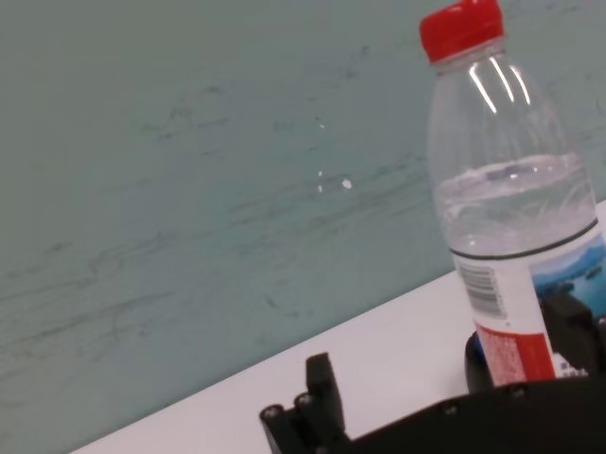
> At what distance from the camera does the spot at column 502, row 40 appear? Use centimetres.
23.7 cm.
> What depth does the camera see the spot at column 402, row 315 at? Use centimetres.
51.6 cm.
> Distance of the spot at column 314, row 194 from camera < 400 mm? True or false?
False.
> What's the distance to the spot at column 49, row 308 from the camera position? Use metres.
0.458 m.
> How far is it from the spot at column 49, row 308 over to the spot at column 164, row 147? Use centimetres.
15.9 cm.
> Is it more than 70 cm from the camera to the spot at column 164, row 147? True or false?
False.
